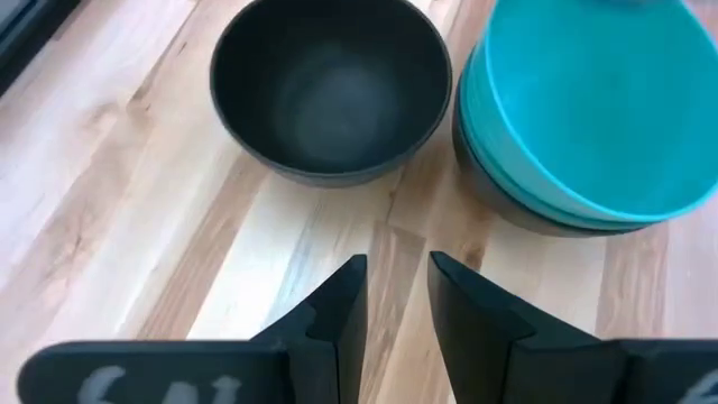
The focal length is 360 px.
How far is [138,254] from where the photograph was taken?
0.26 meters

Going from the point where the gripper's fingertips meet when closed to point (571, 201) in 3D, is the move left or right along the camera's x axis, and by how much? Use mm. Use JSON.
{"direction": "right", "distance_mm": 88}

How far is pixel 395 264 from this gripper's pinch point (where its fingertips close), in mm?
155

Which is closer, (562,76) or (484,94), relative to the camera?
(484,94)

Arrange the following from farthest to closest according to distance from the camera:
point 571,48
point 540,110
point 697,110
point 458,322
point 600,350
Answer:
point 540,110, point 571,48, point 697,110, point 458,322, point 600,350

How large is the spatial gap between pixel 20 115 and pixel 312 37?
9.43 inches

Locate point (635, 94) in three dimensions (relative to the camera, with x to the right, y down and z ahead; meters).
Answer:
(0.183, -0.075, 0.241)

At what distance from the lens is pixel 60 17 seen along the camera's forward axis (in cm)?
31.4

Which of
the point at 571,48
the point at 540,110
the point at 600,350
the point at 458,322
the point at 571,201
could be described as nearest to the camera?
the point at 600,350

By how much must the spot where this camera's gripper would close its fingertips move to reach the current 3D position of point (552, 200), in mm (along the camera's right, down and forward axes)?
(85, -22, 72)

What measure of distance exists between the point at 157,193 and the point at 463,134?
0.22 meters

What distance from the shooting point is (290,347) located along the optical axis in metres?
0.04

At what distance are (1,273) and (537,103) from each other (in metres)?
0.40

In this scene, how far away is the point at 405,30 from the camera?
26.1 centimetres

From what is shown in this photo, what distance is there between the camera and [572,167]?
0.27 metres

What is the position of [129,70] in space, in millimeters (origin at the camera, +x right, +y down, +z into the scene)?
(-197, -115, 305)

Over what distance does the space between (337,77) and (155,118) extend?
0.15 m

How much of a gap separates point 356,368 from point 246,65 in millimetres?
230

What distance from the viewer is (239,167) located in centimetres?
28.1

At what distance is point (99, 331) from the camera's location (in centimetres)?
23.8

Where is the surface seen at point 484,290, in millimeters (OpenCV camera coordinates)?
(27, 18, 79)

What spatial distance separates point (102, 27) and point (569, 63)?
0.39 metres

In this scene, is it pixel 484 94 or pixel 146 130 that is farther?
pixel 146 130

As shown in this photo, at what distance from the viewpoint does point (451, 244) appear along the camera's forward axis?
0.27m

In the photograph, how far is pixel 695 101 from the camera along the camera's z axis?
21.2 cm

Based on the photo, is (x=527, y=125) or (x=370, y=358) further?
(x=527, y=125)

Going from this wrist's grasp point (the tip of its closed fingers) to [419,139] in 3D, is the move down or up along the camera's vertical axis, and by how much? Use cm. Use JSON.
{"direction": "up", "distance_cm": 5.9}
